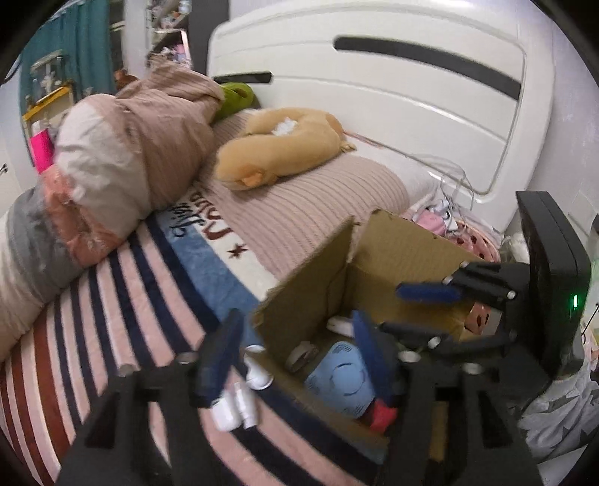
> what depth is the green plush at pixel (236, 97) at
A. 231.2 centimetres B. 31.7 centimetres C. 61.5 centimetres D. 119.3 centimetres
C
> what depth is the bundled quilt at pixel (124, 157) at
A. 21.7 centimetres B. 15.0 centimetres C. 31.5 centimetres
C
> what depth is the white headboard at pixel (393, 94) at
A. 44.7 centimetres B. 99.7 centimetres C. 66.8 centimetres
A
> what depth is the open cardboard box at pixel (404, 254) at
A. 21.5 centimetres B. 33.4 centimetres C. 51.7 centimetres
A
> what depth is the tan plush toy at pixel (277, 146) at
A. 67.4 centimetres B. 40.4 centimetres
B
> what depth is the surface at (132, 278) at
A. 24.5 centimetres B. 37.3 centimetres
B
